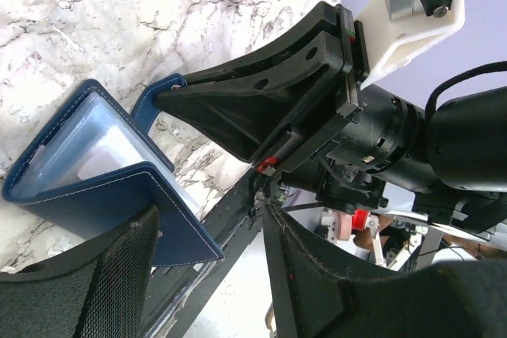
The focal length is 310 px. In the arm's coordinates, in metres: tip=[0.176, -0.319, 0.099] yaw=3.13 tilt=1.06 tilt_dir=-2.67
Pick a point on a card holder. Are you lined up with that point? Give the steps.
Card holder: pixel (91, 204)
Spot straight below the gripper: (107, 173)
Gap right in the image ≈ -0.031 m
Gap up in the image ≈ 0.005 m (measured in the arm's xy plane; from this camera angle, the point appears below the landing spot)
Image right, in the arm's axes = (cos(yaw), sin(yaw)) = (cos(3.13), sin(3.13)) = (-1.000, 0.012)
Image up, in the arm's axes = (-sin(yaw), cos(yaw)) = (-0.012, -1.000)
Move = gap right × image right + gap up × image up = -0.031 × (-1.000, 0.012) + 0.005 × (-0.012, -1.000) = (0.031, -0.005) m
Goal = tip + move = (0.176, -0.319) + (0.031, -0.005) = (0.207, -0.324) m
Distance to move = √(0.031² + (-0.005)²) = 0.031 m
Lined up (within 0.02 m)? 0.031 ≥ 0.02, so no
